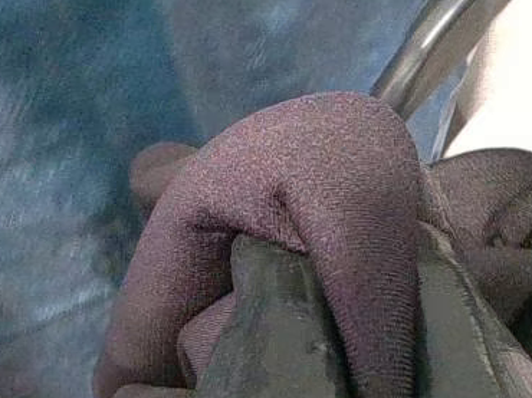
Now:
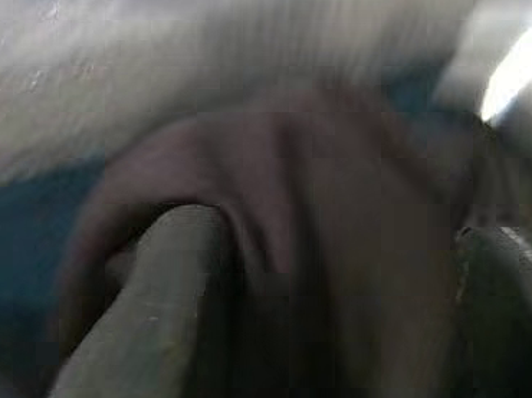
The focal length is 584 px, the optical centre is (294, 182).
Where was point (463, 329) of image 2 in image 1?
on the gripper
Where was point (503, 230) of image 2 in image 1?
on the gripper
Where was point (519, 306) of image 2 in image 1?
on the gripper
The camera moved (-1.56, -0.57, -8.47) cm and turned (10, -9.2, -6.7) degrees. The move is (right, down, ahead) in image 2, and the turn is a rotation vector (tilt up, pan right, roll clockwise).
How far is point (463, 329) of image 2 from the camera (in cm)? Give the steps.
Same point in image 1: it moves with the camera, so can't triangulate
Depth ≈ 9.1 cm
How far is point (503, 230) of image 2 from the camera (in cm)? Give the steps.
Same point in image 1: it moves with the camera, so can't triangulate
Depth ≈ 8.5 cm
